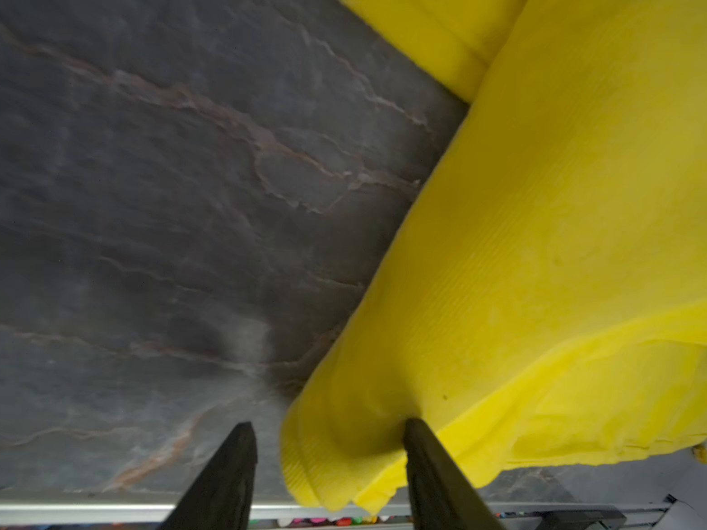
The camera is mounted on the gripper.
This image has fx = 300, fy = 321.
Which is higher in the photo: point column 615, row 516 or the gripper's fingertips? The gripper's fingertips
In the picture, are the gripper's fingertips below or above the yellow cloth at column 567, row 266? Below
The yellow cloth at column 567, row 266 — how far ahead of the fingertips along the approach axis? 18 mm
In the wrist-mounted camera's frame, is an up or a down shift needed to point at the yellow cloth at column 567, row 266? Up
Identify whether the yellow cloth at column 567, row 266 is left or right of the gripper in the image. Right
